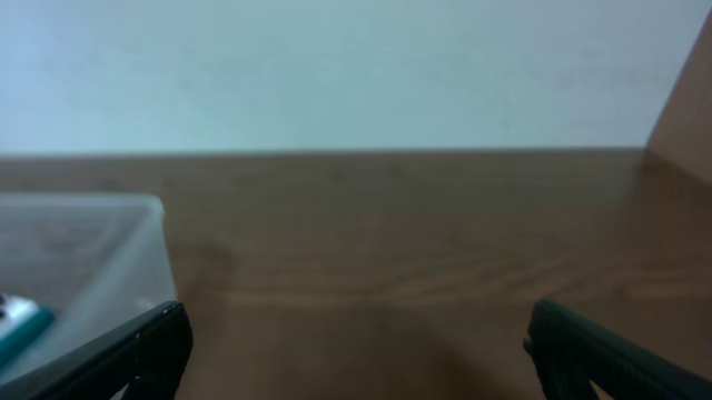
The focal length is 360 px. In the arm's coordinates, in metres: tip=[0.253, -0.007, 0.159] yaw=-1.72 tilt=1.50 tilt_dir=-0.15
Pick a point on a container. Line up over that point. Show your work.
Container: at (85, 265)
Going straight down, the gripper lands: below the picture
Gap right in the picture: about -0.266 m
Gap up in the picture: about 0.207 m
Picture right, in the arm's axes = (cos(yaw), sin(yaw)) = (cos(-1.72), sin(-1.72)) = (-0.149, -0.989)
Picture up, in the arm's axes = (-sin(yaw), cos(yaw)) = (0.989, -0.149)
Move = gap right * picture right + gap up * picture up = -0.266 * (-0.149, -0.989) + 0.207 * (0.989, -0.149) = (0.244, 0.232) m
New position = tip + move = (0.253, -0.007) + (0.244, 0.232) = (0.497, 0.225) m
Distance to move = sqrt(0.244^2 + 0.232^2) = 0.337 m
Lined up to begin with (within 0.02 m)? 0.337 >= 0.02, so no
